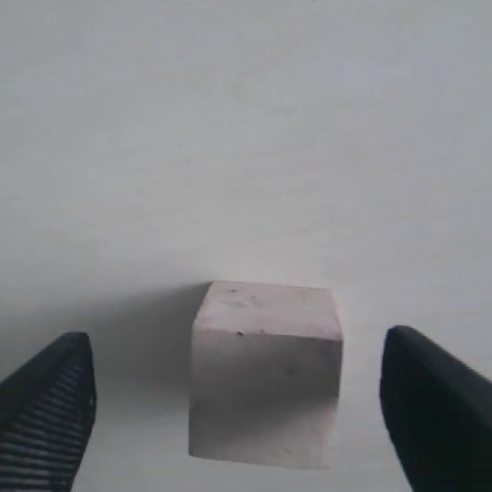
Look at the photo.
How should the TCP move vertically in its camera image, up or down, to point straight at the smallest cube? Down
